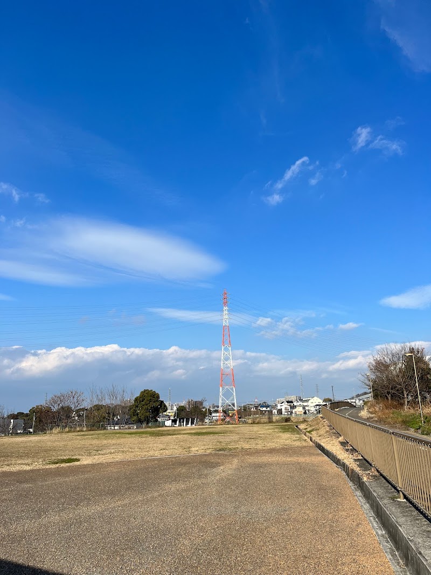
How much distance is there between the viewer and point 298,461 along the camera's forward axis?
44.0 feet

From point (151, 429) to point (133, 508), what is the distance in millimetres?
30588

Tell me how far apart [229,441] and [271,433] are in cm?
695

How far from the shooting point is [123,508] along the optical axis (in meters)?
7.42

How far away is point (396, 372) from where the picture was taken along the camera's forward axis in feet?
122

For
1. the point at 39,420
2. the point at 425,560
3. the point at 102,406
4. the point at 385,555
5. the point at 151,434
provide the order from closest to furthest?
1. the point at 425,560
2. the point at 385,555
3. the point at 151,434
4. the point at 39,420
5. the point at 102,406

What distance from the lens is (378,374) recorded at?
39.7 meters

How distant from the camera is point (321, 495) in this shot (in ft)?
27.2

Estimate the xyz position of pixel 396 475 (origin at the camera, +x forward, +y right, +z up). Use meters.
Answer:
(7.28, 3.17, -3.27)

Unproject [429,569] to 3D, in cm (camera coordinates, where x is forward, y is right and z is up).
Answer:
(393, 202, -266)

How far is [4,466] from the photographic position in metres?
13.2

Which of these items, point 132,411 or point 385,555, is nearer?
point 385,555

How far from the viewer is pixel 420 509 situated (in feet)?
19.5

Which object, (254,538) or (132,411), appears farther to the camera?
(132,411)

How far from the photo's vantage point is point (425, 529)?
5.07 m

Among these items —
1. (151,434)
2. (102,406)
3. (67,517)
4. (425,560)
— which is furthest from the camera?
(102,406)

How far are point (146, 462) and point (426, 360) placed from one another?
105 ft

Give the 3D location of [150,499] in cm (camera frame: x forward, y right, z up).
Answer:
(814, -128, -413)

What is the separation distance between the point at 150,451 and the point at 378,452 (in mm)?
10548

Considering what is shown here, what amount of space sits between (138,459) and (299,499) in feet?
26.3

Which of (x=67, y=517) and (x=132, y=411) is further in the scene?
(x=132, y=411)

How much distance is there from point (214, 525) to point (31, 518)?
306 cm

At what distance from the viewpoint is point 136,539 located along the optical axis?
5703 millimetres
